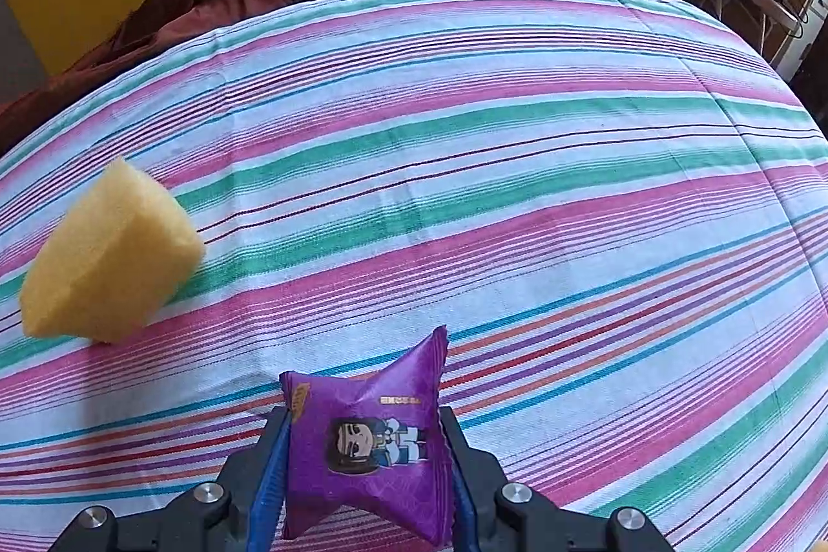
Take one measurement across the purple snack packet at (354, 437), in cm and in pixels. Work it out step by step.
Real size ≈ 4.0 cm
Edge pixels: (290, 439), (443, 435)
Size in pixels = √((443 − 290)² + (439 − 435)²) = 153 px
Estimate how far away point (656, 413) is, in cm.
11.7
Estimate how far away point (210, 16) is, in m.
0.274
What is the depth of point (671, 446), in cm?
11.2
